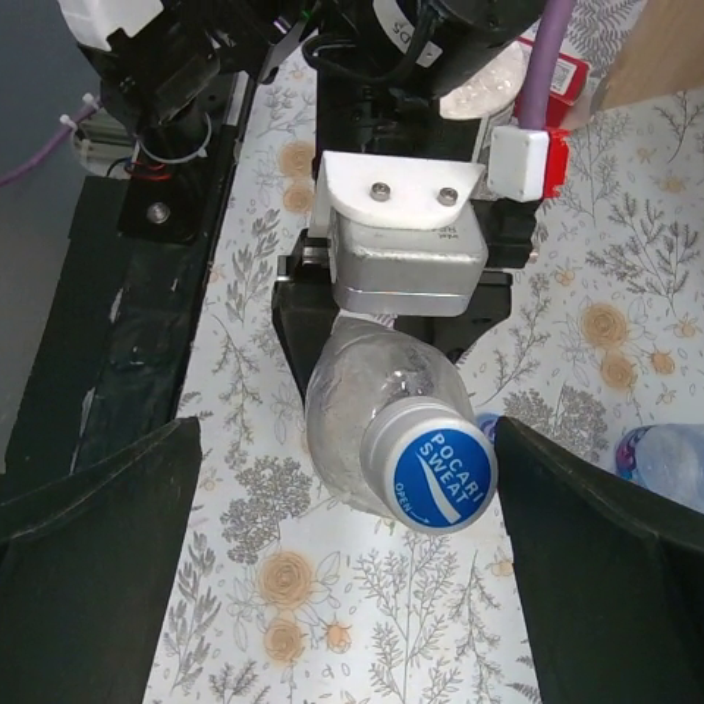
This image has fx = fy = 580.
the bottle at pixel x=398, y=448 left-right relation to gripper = Right.
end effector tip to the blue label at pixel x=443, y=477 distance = 2.8 centimeters.
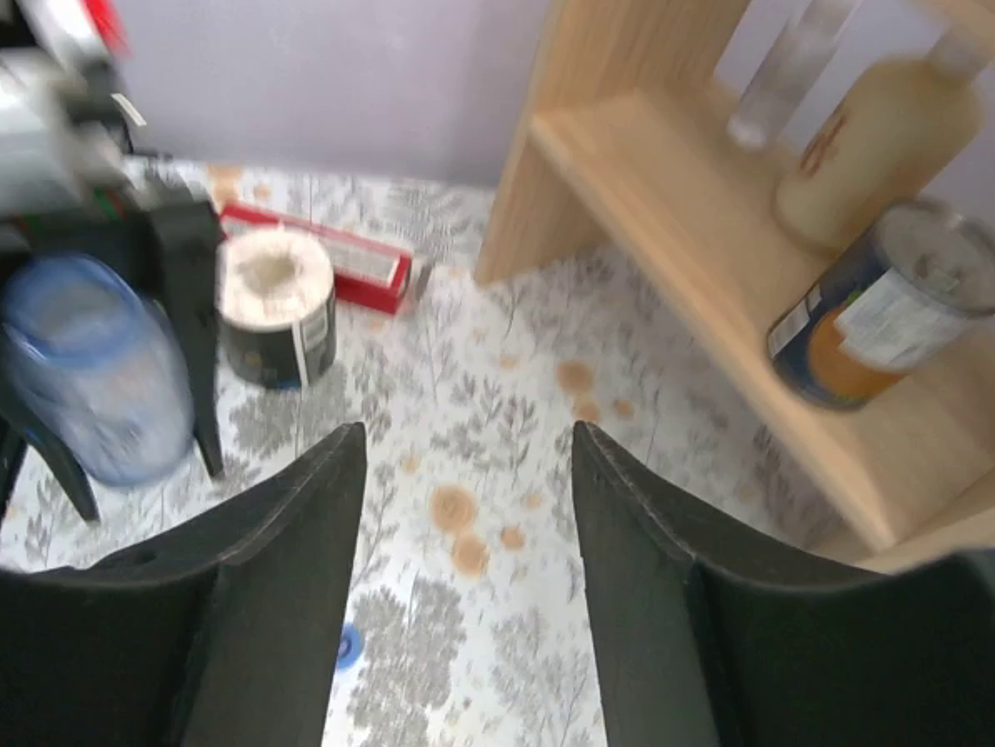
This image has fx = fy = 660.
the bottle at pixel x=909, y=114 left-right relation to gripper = Right.
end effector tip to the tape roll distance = 39.0 centimeters.
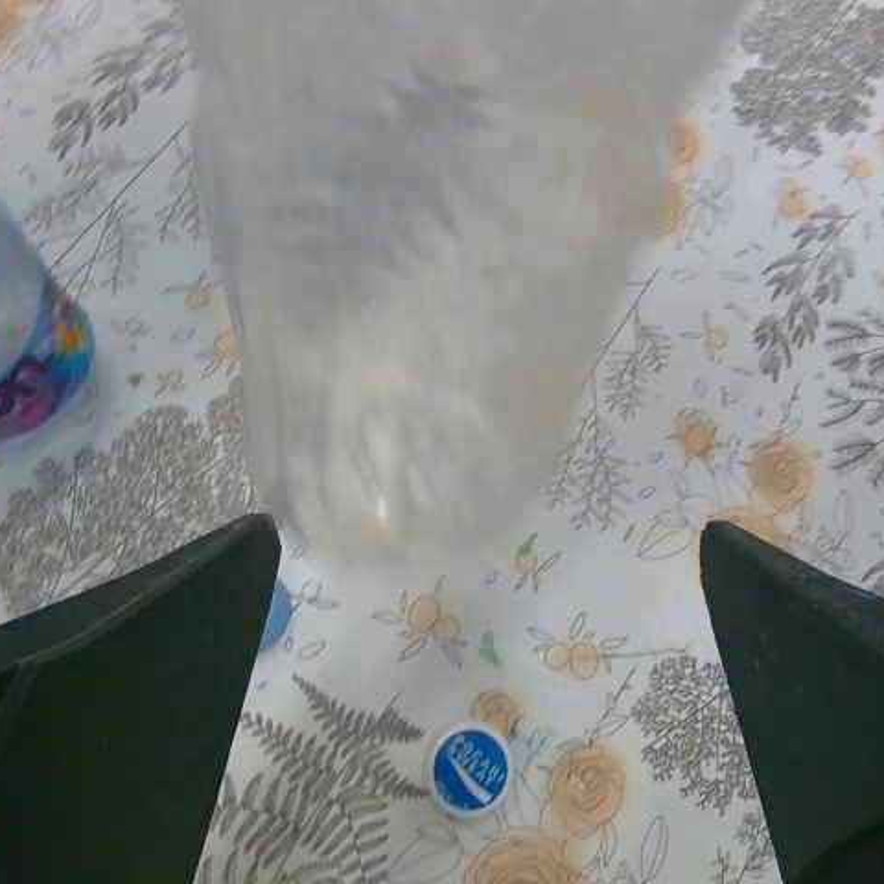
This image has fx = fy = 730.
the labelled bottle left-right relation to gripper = Left.
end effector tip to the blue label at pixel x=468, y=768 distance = 12.1 centimeters.
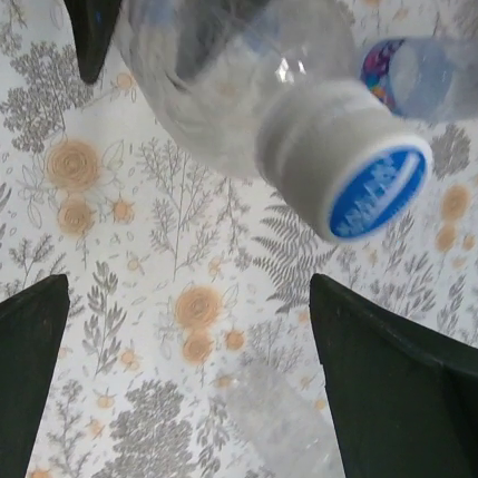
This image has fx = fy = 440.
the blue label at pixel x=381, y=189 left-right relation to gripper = Right.
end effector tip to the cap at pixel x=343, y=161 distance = 8.1 centimeters.
